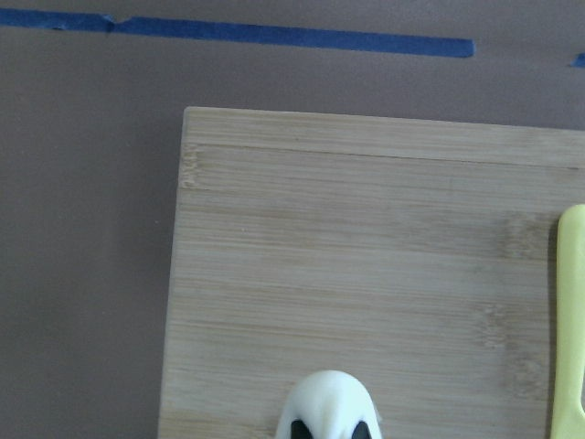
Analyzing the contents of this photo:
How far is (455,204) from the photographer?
0.208m

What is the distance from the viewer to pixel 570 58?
0.226 m

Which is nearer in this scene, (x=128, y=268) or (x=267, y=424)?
(x=267, y=424)

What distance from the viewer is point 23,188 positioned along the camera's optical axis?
0.232m

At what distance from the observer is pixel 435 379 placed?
8.09 inches

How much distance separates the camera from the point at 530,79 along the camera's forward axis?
22.6 cm

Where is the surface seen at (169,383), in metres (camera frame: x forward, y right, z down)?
(0.209, -0.061, 0.082)

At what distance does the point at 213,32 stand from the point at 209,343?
16.5 centimetres

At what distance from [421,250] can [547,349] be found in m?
0.077

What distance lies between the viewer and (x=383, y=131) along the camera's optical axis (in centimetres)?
21.1

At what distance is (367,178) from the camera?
21.0 cm

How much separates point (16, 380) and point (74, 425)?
0.040 metres

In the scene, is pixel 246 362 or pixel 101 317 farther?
pixel 101 317

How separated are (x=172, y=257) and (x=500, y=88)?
0.637ft

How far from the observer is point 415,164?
21.0 cm

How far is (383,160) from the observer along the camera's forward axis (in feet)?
0.689

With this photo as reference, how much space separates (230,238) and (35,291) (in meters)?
0.115

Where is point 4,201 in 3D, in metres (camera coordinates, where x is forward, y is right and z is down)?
(0.232, -0.159, -0.009)

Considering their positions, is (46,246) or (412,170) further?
(46,246)

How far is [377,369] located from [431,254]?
0.062 metres

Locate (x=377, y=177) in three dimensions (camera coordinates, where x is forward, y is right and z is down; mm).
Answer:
(210, 42, -20)
